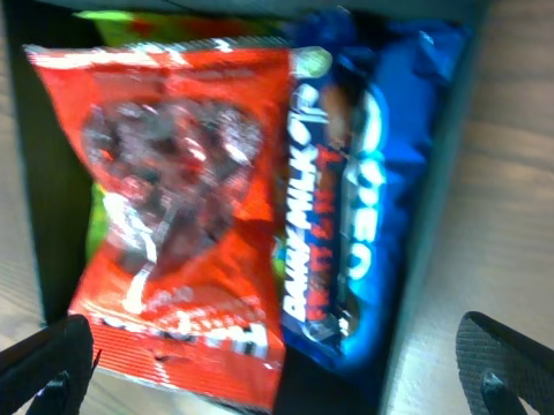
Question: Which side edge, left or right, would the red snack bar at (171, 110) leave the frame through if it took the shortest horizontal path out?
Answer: Left

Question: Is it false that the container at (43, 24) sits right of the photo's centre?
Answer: Yes

